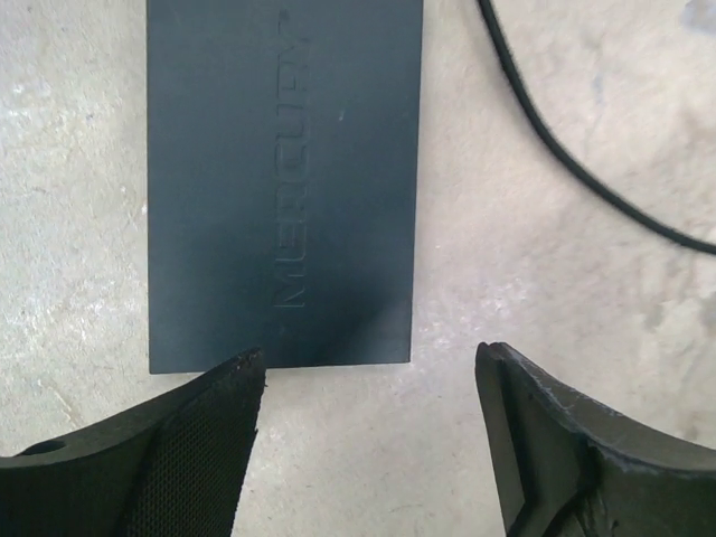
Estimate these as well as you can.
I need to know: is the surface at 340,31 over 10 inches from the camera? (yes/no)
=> no
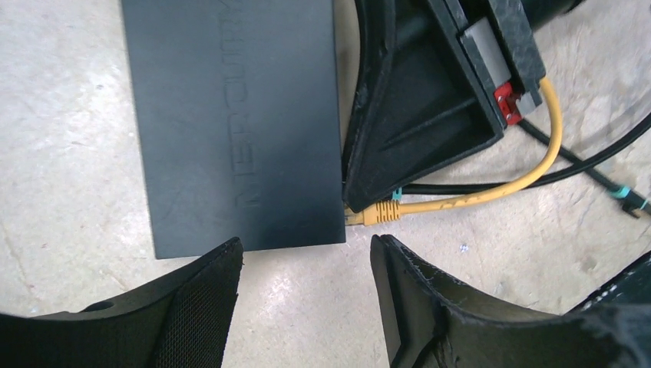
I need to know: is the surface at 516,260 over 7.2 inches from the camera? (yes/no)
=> yes
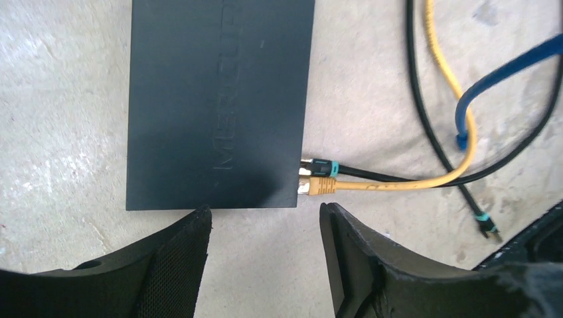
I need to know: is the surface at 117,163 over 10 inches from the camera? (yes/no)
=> no
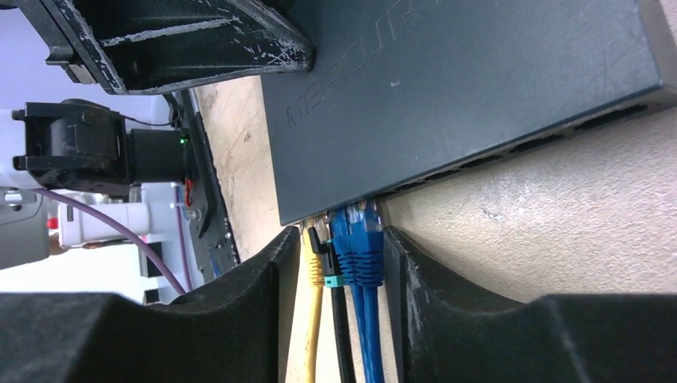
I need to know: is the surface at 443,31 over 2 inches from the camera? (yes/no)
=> yes
